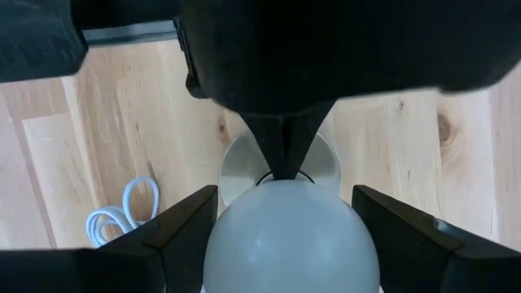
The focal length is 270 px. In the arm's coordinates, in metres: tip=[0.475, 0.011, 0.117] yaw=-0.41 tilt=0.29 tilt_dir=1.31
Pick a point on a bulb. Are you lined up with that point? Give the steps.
Bulb: pixel (291, 245)
Spot straight below the gripper: (288, 193)
Gap right in the image ≈ -0.001 m
Gap up in the image ≈ -0.006 m
Image right, in the arm's axes = (cos(yaw), sin(yaw)) = (cos(-0.41), sin(-0.41)) = (0.917, -0.399)
Image up, in the arm's axes = (-sin(yaw), cos(yaw)) = (0.399, 0.917)
Move = gap right * image right + gap up * image up = -0.001 * (0.917, -0.399) + (-0.006) * (0.399, 0.917) = (-0.003, -0.005) m
Goal = tip + move = (0.475, 0.011) + (-0.003, -0.005) = (0.472, 0.006) m
Length of the move = sqrt((-0.003)^2 + (-0.005)^2) = 0.006 m
Lined up (within 0.02 m)? 0.006 < 0.02, so yes
